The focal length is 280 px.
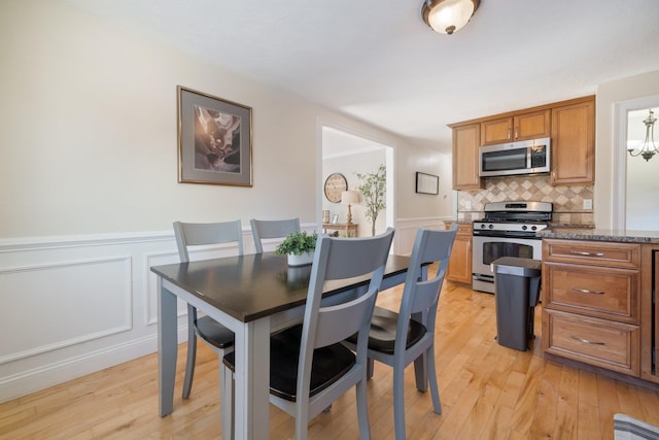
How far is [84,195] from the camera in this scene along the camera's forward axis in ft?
5.94

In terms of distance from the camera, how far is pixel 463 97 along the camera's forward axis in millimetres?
3096

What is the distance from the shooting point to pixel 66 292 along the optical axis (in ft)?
5.79

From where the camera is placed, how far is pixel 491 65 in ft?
7.92

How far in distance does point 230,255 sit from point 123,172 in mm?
1016

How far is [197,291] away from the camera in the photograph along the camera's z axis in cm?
104

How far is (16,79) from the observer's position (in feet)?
5.20

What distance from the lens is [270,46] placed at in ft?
7.06

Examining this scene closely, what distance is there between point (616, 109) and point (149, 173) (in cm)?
418

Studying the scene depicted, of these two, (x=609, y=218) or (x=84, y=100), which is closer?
(x=84, y=100)

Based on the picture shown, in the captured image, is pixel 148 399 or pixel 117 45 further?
pixel 117 45

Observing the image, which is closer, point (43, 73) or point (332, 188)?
point (43, 73)

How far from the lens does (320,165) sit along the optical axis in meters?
3.37

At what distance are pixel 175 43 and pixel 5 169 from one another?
1.34 meters

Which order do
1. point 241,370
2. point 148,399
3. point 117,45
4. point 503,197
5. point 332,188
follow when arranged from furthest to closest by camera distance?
point 332,188 → point 503,197 → point 117,45 → point 148,399 → point 241,370

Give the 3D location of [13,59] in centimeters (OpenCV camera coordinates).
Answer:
(-176, -90, 157)

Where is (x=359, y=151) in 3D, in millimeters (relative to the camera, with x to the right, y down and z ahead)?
(612, -1369, 5680)

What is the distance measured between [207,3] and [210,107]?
81 centimetres

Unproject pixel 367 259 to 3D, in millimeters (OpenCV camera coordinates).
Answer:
(129, 134, 966)

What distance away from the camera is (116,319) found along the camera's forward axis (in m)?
1.96

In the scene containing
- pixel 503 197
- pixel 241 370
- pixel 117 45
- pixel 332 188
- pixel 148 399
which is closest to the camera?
pixel 241 370

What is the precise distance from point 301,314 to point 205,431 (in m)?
0.90

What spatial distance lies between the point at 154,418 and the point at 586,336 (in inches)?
101
